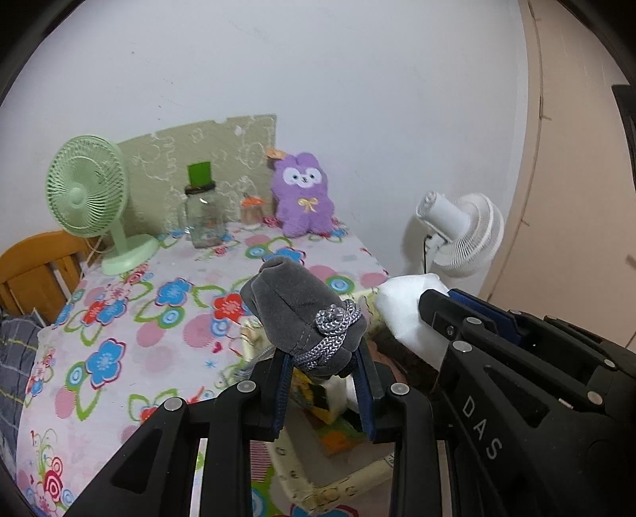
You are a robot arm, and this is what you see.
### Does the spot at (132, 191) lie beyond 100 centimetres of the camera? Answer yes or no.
no

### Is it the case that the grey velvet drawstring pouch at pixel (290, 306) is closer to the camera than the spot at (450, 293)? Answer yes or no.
yes

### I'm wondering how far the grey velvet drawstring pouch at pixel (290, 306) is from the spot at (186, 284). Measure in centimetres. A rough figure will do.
roughly 39 centimetres

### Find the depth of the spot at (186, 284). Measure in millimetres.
Maybe 400 millimetres.

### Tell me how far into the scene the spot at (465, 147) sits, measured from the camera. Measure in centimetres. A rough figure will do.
The spot at (465, 147) sits about 69 centimetres away.

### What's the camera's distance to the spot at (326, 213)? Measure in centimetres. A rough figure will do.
Around 55 centimetres.

